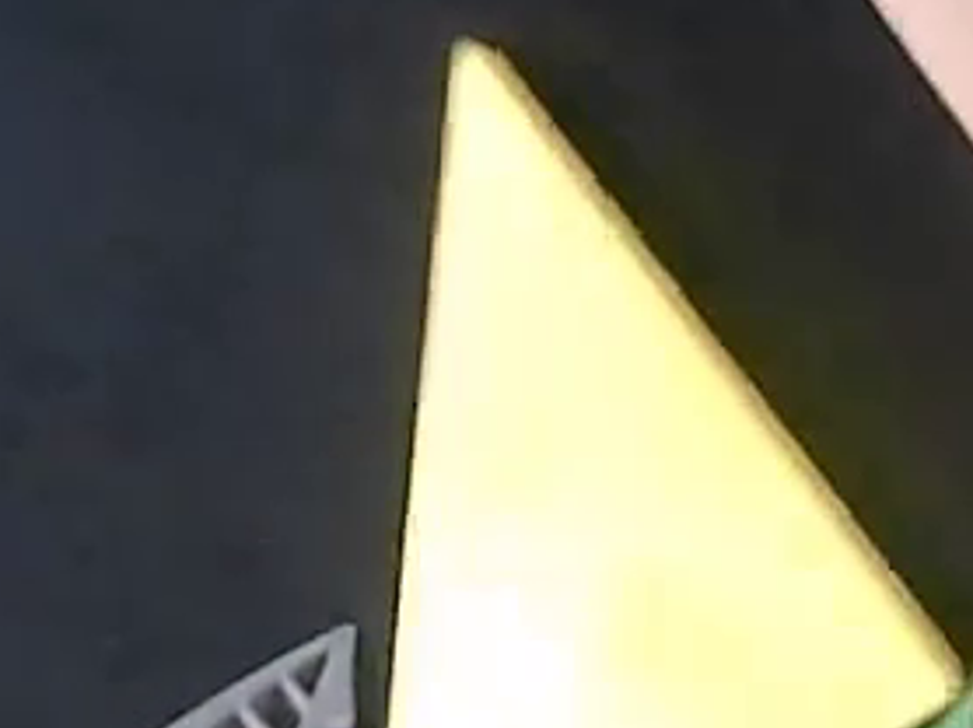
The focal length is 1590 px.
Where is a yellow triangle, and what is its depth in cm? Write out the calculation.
Location: (656, 642)
Edges: (402, 561), (918, 610)
Apparent size = √((918 − 402)² + (610 − 561)²) = 518 px
Actual size ≈ 4.3 cm
Depth = focal length × actual size ÷ apparent size = 1590 × 4.3 ÷ 518 = 13.2 cm
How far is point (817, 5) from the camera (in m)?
0.131
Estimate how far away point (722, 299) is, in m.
0.138
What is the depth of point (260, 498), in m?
0.155
